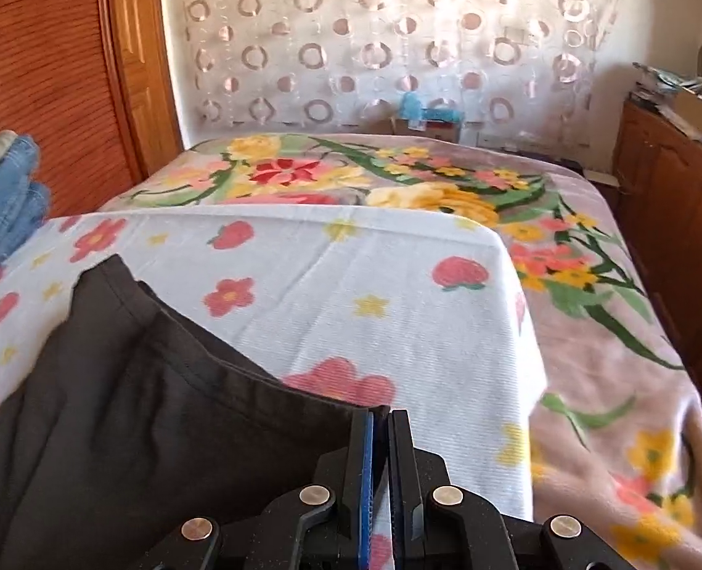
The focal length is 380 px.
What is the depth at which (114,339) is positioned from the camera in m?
0.172

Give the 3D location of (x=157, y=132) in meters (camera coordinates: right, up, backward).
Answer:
(-1.093, 0.886, -1.877)

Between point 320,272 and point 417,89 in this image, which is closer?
point 320,272

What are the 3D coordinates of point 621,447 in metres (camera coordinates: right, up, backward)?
(0.306, -0.177, -0.332)

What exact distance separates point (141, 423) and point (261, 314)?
0.245ft

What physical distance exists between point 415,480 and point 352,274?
0.121m

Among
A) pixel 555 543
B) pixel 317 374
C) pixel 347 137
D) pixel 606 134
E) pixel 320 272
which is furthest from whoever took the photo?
pixel 606 134

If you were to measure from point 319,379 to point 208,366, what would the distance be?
0.052m

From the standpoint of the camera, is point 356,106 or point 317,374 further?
point 356,106

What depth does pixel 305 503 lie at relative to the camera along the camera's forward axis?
0.228ft

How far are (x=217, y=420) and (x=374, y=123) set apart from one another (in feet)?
6.372

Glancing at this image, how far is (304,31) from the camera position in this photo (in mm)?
1617

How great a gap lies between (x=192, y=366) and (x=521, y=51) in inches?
76.04

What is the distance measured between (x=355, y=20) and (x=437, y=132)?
0.700 meters

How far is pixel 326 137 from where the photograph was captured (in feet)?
4.203

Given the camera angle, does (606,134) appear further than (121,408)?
Yes

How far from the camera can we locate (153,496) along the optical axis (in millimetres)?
121

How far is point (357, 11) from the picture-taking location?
1.518 metres

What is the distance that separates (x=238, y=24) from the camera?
1628 millimetres

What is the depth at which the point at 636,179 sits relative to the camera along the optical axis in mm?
1367

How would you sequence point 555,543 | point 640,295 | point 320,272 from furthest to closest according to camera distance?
1. point 640,295
2. point 320,272
3. point 555,543

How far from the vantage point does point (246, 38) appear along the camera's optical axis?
1672mm

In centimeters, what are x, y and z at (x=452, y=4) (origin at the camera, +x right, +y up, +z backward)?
(43.4, 133.0, -141.0)
